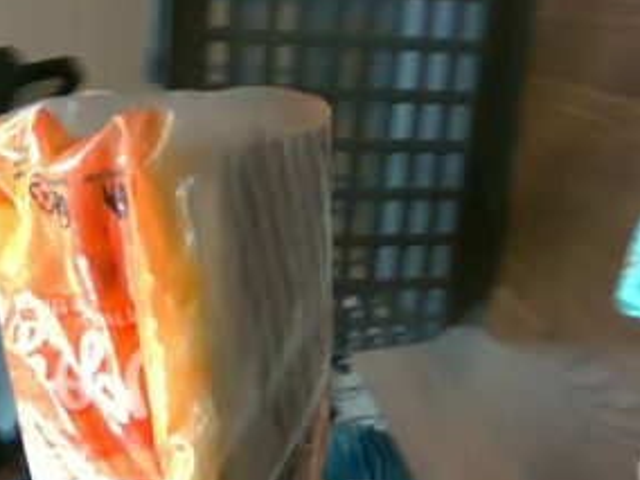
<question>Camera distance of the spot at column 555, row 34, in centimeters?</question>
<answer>~54.1 centimeters</answer>
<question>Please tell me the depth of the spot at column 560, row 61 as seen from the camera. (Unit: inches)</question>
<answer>~21.0 inches</answer>
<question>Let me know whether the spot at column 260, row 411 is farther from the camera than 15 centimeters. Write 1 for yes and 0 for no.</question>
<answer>0</answer>
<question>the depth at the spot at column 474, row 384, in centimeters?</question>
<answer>~64.2 centimeters</answer>
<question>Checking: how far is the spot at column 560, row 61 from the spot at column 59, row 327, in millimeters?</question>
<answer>~498 millimeters</answer>
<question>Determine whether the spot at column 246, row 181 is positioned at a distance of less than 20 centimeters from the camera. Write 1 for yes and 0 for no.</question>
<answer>1</answer>
